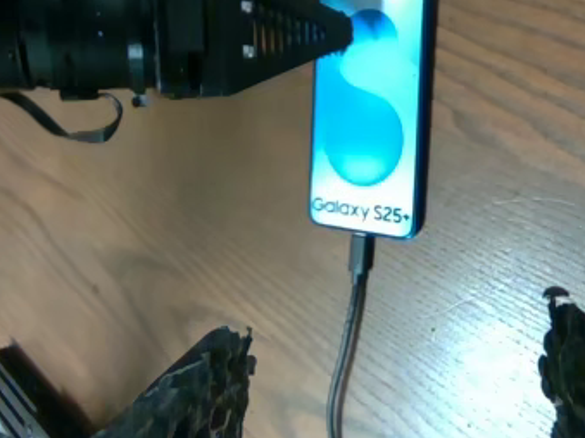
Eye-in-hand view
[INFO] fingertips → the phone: 24.2 cm
